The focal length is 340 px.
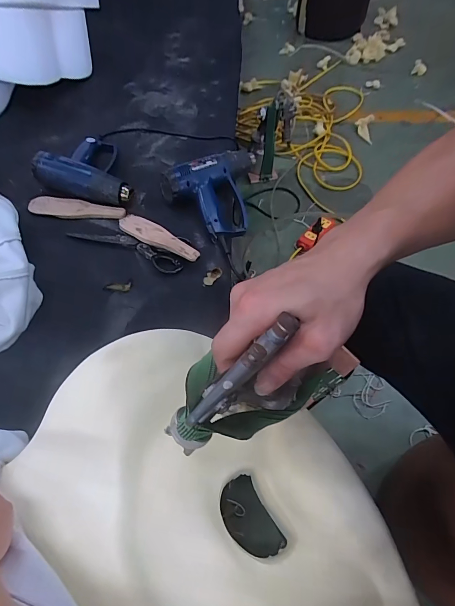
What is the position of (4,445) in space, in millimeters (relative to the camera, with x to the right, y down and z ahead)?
(-327, 208, 437)

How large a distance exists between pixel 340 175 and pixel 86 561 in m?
1.471

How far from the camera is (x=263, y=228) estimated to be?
1248 mm

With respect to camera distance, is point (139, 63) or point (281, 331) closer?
point (281, 331)

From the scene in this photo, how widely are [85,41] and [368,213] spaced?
129.9cm

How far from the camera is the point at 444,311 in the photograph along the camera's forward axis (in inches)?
18.54

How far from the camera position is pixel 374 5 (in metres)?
1.900

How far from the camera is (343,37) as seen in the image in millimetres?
2019

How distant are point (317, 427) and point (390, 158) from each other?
1.530m

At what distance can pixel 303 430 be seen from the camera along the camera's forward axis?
1.489 feet

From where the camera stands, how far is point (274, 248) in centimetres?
123.6

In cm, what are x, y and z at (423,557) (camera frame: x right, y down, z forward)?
(38.2, 49.9, 62.8)

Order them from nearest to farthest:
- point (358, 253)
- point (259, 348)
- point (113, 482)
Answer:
point (259, 348) → point (358, 253) → point (113, 482)

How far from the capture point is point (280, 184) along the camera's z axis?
1.403 m

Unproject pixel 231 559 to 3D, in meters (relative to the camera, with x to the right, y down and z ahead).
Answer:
(0.006, 0.322, 0.380)

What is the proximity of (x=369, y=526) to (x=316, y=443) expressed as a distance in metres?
0.114

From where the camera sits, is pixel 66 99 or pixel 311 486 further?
pixel 66 99

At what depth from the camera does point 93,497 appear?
36.4 cm

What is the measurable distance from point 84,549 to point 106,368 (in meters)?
0.212

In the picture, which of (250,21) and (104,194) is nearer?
(104,194)

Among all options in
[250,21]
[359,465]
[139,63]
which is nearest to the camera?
[359,465]

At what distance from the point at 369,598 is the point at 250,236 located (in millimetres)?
1018

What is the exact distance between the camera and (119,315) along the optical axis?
2.116 feet
